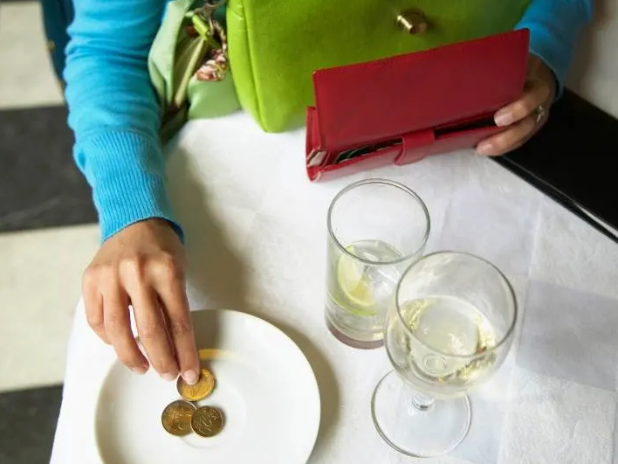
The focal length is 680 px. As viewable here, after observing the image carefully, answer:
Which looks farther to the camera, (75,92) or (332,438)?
(75,92)

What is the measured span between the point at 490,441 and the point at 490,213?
0.72ft

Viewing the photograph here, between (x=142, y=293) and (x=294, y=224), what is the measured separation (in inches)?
6.1

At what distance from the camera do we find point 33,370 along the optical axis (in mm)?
1213

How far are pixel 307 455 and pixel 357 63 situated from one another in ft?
1.09

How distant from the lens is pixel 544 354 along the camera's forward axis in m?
0.56

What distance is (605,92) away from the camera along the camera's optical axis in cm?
74

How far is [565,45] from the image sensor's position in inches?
28.4

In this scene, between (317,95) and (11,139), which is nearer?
(317,95)

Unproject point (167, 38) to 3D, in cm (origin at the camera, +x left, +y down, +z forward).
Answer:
(13, -18, 65)

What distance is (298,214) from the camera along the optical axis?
0.63 m

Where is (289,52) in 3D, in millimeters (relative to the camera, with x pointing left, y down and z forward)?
(18, -162, 619)

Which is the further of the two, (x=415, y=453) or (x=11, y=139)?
(x=11, y=139)

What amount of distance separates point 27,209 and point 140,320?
0.96 metres

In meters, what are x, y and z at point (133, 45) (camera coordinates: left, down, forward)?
(0.18, -0.19, 0.69)

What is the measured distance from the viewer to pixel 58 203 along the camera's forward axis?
4.58 feet

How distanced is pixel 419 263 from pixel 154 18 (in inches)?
15.1

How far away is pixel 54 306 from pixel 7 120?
49 cm

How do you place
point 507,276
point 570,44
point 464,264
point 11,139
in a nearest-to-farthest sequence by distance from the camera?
point 464,264, point 507,276, point 570,44, point 11,139

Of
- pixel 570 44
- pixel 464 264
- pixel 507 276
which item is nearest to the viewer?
pixel 464 264

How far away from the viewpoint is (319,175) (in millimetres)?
643

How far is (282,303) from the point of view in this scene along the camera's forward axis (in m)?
0.58

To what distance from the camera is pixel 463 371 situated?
0.45 metres
